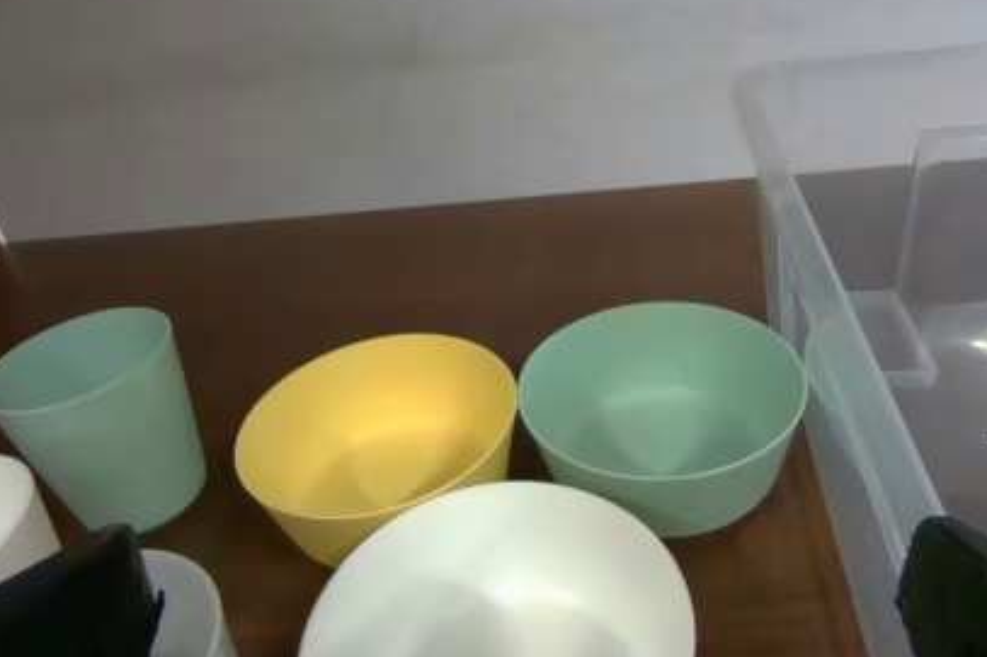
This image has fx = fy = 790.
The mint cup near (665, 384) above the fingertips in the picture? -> Yes.
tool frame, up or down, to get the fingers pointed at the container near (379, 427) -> It's down.
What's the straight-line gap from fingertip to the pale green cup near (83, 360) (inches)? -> That's about 13.2in.
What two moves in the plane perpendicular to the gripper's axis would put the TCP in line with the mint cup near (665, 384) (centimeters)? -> It's 6.3cm right and 14.2cm down in the gripper's frame.
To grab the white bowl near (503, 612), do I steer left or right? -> My answer: left.
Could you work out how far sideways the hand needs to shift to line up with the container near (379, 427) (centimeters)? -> Roughly 7.8cm left for the container near (379, 427).
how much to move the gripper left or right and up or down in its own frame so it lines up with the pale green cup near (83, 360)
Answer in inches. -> The gripper should go 8.2in left and 4.6in down.
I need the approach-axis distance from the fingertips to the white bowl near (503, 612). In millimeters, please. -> Around 132mm to go.
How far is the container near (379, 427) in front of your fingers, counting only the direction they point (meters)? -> Around 0.247m forward.
